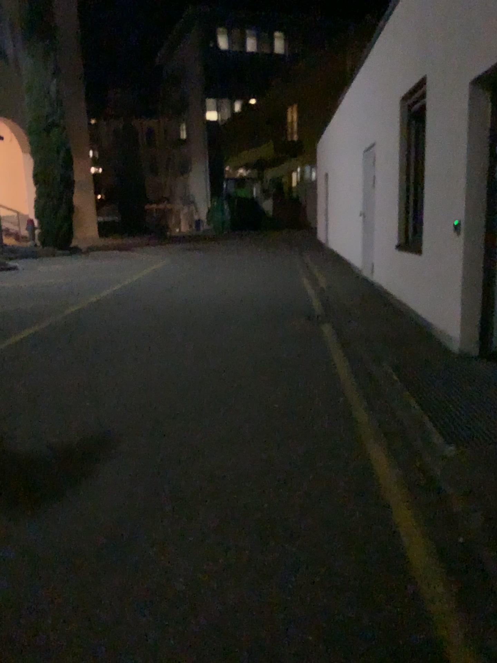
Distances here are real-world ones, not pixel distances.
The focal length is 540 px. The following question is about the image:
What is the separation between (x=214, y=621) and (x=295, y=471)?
3.66ft

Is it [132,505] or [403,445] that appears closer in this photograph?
[132,505]

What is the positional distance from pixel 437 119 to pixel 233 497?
370cm

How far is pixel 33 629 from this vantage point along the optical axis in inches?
70.2

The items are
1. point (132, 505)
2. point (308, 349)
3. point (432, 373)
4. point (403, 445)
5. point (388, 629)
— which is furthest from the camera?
point (308, 349)

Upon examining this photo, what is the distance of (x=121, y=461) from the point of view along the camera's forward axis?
2.96 m

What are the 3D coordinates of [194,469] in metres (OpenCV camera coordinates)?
(-0.28, 0.76, 2.87)

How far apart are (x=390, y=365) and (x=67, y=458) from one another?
8.55 ft

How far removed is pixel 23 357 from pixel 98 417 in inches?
65.2

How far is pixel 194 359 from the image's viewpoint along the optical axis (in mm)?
4730

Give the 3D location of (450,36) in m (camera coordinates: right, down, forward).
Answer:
(1.63, -2.31, 4.36)

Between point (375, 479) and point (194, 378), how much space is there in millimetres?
1929

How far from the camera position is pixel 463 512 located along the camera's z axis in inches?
94.1

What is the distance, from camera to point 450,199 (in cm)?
445

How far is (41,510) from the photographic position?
8.18ft

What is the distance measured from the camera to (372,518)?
94.8 inches

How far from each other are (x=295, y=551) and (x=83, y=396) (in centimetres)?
227

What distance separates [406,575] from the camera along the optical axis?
2.05m

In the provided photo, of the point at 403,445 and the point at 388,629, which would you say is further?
the point at 403,445

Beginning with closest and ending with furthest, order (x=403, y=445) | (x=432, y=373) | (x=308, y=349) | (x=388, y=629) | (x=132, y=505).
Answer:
(x=388, y=629) → (x=132, y=505) → (x=403, y=445) → (x=432, y=373) → (x=308, y=349)

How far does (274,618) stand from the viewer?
1.82m

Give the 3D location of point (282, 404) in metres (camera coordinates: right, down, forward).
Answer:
(0.24, 0.55, 3.74)
